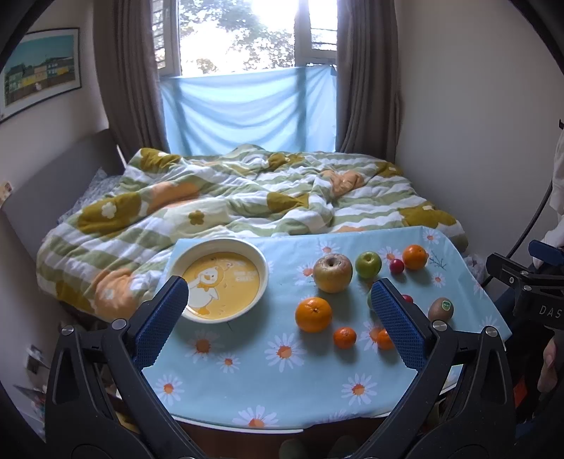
Q1. Measured horizontally, which side edge of the photo is a longer distance from the kiwi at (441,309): left or right?
A1. left

Q2. Sweeping your eyes across from the left edge, would the kiwi be seen before or after the midpoint?
A2. after

